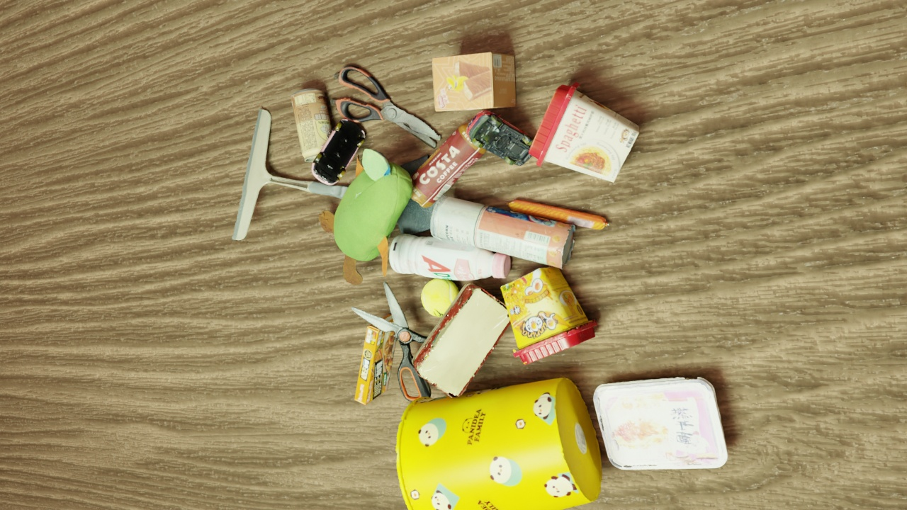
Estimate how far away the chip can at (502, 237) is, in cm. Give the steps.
Edge pixels: (431, 215), (572, 247)
Real size across the view: about 22.3 cm
Apparent size = sqrt((572 - 431)^2 + (247 - 215)^2) = 145 px
Focal length: about 650 px
Depth = focal length * real size / apparent size = 650 * 22.3 / 145 = 100.0 cm
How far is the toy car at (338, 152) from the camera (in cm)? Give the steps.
Edge pixels: (356, 122), (319, 181)
Real size across the view: about 11.8 cm
Apparent size = sqrt((356 - 319)^2 + (181 - 122)^2) = 70 px
Depth = focal length * real size / apparent size = 650 * 11.8 / 70 = 109.6 cm
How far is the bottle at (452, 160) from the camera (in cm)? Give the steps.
Edge pixels: (470, 140), (412, 199)
Real size across the view: about 13.0 cm
Apparent size = sqrt((470 - 412)^2 + (199 - 140)^2) = 83 px
Depth = focal length * real size / apparent size = 650 * 13.0 / 83 = 101.8 cm
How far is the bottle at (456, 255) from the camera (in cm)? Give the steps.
Edge pixels: (388, 251), (510, 268)
Real size across the view: about 20.0 cm
Apparent size = sqrt((510 - 388)^2 + (268 - 251)^2) = 123 px
Depth = focal length * real size / apparent size = 650 * 20.0 / 123 = 105.7 cm
